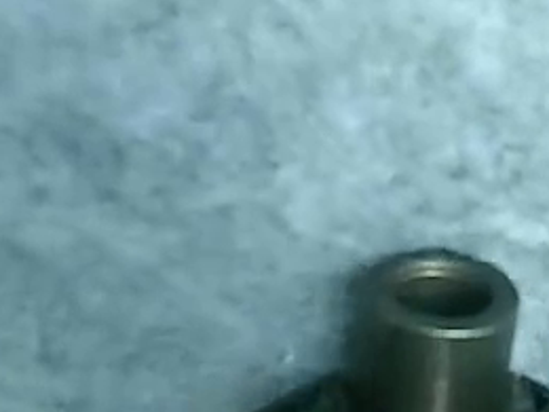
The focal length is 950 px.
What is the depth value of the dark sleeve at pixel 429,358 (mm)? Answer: I'd say 99 mm.
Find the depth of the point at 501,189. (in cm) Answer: It's roughly 10.6 cm from the lens.
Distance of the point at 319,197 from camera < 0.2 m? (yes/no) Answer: yes
